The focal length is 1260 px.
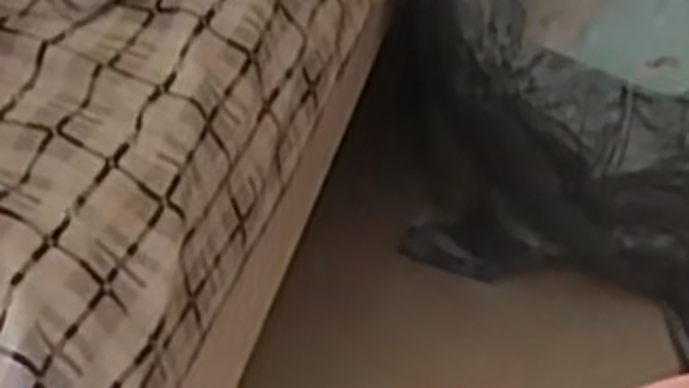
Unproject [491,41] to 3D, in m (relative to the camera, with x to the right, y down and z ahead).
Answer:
(0.150, -0.155, 1.268)

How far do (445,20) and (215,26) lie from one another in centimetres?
44.7

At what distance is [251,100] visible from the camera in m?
0.846

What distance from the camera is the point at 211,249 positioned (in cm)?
80.1

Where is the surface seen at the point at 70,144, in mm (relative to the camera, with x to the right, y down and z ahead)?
(-160, -29, 749)

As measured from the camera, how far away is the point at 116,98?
0.784 meters

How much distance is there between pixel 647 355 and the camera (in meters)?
1.346

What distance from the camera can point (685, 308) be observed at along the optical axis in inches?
53.16

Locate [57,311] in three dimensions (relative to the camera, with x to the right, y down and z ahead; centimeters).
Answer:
(-14.8, 6.0, 66.8)

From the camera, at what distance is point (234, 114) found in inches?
32.56

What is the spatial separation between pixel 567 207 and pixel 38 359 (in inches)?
30.66

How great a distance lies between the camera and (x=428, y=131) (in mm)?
1331

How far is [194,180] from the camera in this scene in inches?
30.33

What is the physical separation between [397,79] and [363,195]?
17.9 centimetres

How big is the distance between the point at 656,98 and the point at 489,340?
12.66 inches

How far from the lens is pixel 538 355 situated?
136.1 centimetres
